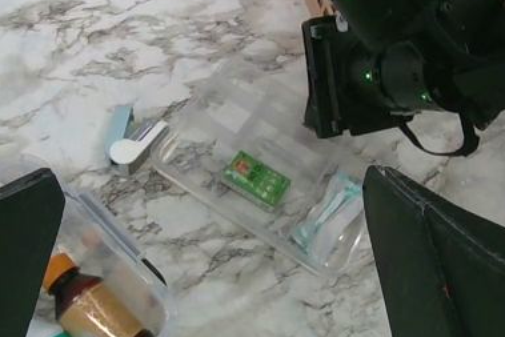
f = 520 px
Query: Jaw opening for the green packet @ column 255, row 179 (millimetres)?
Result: Approx. 33 millimetres.
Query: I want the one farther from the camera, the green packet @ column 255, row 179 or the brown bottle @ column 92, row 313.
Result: The green packet.
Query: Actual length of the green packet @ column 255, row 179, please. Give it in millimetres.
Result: Approx. 56 millimetres.
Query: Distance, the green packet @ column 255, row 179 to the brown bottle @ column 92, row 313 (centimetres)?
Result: Approx. 18 centimetres.
